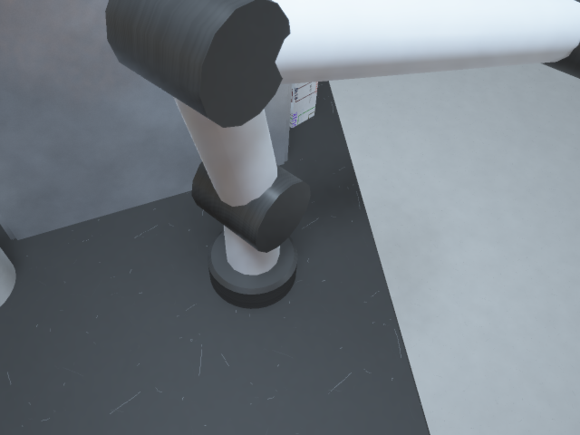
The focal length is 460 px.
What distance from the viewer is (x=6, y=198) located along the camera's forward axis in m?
0.45

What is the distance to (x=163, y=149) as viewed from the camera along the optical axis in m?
0.49

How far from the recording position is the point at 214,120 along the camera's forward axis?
0.781ft

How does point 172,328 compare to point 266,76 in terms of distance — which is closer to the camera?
point 266,76

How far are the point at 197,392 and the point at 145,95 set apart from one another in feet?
0.91

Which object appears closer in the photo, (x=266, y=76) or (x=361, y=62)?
(x=266, y=76)

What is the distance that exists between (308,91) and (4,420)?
0.48 meters

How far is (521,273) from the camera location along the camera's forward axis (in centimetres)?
162.5

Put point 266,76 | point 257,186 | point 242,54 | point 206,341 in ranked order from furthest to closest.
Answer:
1. point 206,341
2. point 257,186
3. point 266,76
4. point 242,54

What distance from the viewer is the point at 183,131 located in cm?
48.3

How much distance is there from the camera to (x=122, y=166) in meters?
0.48

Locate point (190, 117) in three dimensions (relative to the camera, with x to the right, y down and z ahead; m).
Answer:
(-0.059, -0.060, 0.273)

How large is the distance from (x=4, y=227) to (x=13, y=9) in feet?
0.77

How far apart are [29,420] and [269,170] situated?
28.5 cm

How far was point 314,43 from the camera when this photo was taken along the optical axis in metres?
0.26

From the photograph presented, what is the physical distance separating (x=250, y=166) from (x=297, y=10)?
0.345ft

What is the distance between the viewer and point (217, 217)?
1.255 ft

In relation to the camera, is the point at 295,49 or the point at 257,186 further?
the point at 257,186

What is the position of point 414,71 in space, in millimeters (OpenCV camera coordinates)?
(88, -103, 321)

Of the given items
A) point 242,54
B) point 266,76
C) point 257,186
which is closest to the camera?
point 242,54

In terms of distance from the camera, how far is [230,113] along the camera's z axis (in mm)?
246

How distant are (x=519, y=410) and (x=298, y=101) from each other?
1191mm

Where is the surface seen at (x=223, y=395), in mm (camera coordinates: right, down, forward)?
(-58, 154, 395)
